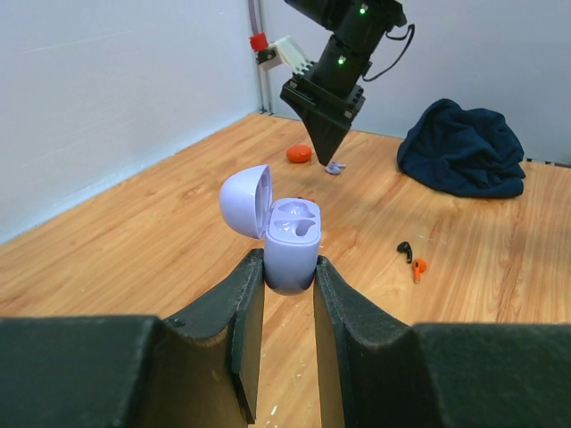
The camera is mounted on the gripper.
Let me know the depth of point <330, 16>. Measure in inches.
15.9
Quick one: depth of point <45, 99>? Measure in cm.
54.5
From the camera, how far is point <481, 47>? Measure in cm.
64.0
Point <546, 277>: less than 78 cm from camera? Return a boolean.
true
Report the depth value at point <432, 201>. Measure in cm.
53.2
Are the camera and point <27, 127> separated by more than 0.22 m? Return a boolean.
true
